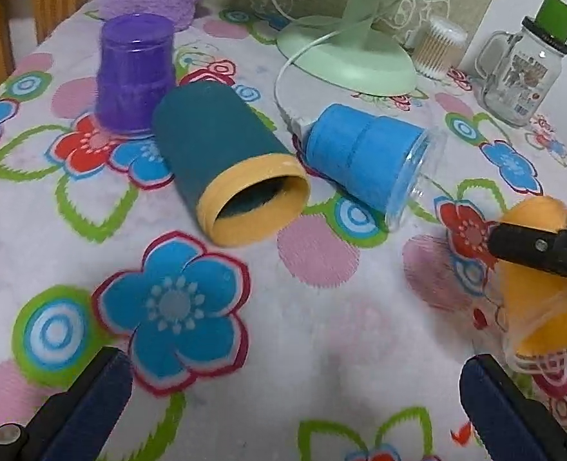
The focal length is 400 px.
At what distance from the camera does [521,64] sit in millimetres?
400

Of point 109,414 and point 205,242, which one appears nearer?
point 109,414

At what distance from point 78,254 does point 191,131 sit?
0.320ft

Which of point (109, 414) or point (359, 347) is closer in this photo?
point (109, 414)

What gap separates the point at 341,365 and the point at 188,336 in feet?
0.273

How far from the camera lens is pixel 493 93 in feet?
1.455

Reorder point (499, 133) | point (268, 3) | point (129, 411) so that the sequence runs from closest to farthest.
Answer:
point (129, 411) < point (499, 133) < point (268, 3)

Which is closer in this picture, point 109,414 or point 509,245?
point 109,414

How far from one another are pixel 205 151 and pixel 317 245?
92mm

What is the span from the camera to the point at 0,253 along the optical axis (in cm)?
19.5

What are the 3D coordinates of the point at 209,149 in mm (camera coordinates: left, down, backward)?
(41, -45, -213)

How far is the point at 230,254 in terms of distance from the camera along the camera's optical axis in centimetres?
23.4

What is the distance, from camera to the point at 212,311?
0.682 ft

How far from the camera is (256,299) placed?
0.218 meters

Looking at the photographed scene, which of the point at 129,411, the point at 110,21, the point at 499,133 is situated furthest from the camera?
the point at 499,133

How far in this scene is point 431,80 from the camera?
47.7 cm

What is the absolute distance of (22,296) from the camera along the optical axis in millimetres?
183

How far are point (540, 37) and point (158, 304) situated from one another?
496mm

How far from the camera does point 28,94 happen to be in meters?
0.288

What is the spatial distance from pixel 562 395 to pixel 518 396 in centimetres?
20.9

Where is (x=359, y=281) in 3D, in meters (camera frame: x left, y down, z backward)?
(-0.047, 0.032, -0.242)

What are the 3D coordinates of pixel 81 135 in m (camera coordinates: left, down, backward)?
(0.155, -0.073, -0.269)

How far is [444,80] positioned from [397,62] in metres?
0.105
